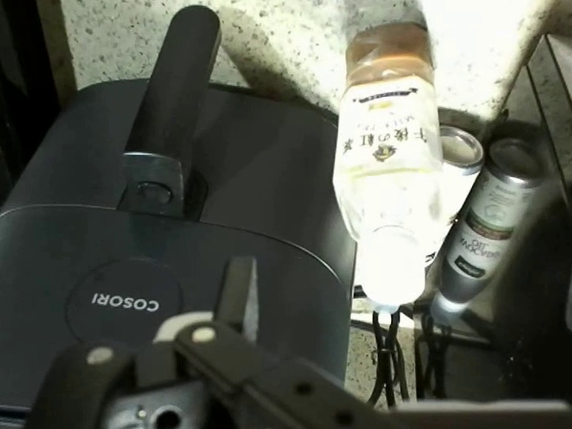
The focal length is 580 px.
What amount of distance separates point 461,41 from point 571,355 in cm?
23.0

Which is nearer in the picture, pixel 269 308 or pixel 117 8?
pixel 269 308

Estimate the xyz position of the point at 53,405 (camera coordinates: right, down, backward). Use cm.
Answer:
(-3.7, 3.1, -9.5)

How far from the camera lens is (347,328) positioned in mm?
376

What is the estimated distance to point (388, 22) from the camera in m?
0.411

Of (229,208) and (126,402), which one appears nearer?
(126,402)

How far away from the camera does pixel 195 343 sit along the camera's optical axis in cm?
11.2

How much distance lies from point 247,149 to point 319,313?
12.7 cm

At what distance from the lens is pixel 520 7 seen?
39.1 cm

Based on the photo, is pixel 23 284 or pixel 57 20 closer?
pixel 23 284

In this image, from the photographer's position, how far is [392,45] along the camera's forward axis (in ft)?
1.264

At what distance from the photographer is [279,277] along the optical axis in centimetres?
33.8

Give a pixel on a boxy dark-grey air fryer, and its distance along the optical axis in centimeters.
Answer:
(67, 259), 32.8 centimeters

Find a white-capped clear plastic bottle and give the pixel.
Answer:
[386,133]

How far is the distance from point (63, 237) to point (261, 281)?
11.6cm

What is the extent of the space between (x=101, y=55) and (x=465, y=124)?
0.960ft

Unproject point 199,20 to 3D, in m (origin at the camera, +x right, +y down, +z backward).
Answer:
(-0.055, -0.125, -0.379)

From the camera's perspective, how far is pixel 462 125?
46.6cm

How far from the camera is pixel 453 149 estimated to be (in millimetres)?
444
